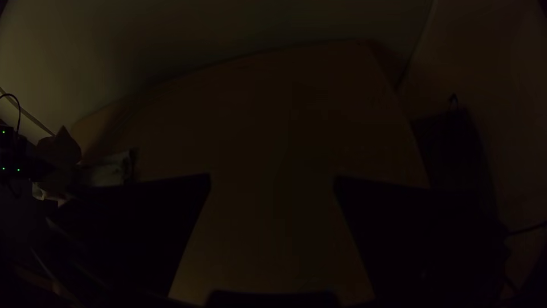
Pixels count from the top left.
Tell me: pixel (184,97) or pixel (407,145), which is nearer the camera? pixel (407,145)
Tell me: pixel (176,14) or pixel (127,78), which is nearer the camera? pixel (176,14)
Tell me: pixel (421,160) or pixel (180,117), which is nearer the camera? pixel (421,160)
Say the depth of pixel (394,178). 28.0 centimetres
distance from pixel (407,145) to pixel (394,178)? 7.0 centimetres
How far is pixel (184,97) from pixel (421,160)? 52.9 centimetres
